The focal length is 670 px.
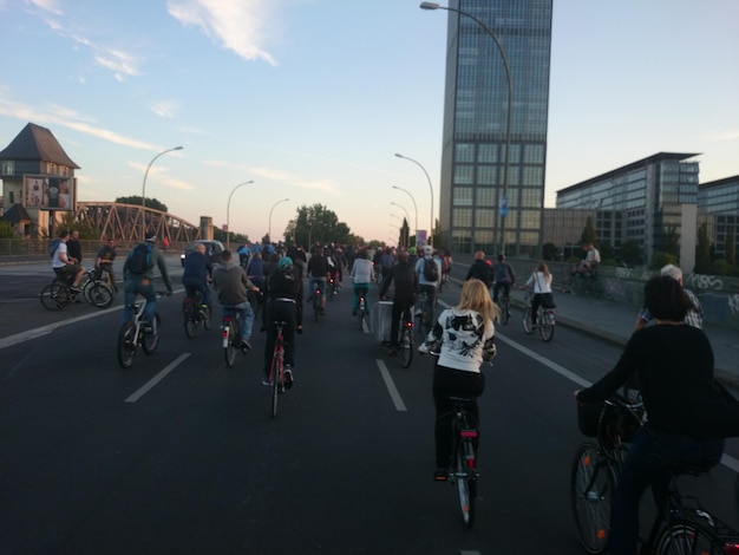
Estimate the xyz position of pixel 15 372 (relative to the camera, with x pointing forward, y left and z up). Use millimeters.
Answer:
(8945, 4717, -1268)

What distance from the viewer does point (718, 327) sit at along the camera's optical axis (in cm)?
1620

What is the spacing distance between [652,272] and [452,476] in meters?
17.5

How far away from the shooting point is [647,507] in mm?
4910

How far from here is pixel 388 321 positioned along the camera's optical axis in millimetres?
11555

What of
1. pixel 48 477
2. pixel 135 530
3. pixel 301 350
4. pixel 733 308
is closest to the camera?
pixel 135 530

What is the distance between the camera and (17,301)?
17906 millimetres

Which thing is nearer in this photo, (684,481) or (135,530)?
(135,530)

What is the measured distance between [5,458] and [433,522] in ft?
11.6

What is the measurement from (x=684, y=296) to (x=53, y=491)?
430 cm

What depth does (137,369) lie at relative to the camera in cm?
939

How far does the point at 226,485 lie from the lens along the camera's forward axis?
4957 millimetres

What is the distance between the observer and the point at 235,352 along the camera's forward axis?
1055 cm

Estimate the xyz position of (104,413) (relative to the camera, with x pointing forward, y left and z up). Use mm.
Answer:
(6930, 2739, -1409)

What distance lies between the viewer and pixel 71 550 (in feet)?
12.6

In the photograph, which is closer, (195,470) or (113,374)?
(195,470)

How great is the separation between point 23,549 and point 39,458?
5.82ft

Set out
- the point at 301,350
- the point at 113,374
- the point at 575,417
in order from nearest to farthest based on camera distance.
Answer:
the point at 575,417, the point at 113,374, the point at 301,350

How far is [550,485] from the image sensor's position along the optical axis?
5.23 meters

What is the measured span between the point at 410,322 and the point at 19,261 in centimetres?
3999

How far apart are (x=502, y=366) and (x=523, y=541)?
6728 millimetres

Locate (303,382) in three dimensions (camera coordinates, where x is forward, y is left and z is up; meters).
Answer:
(8.90, 0.87, -1.39)

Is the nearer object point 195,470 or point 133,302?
point 195,470
